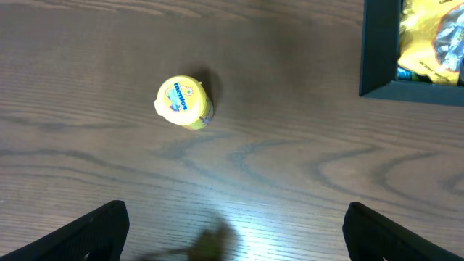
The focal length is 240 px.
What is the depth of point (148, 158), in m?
0.352
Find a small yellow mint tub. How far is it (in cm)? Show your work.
Position in the image: (183, 102)
Edge pixels: (175, 123), (197, 81)
Size in pixels = sqrt((197 - 175)^2 + (123 - 81)^2) = 47 px
Physical size ≈ 5.4 cm
Depth = focal length * physical size / size in pixels = 240 * 5.4 / 47 = 27.6 cm
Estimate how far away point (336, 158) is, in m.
0.339
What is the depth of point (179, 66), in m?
0.363
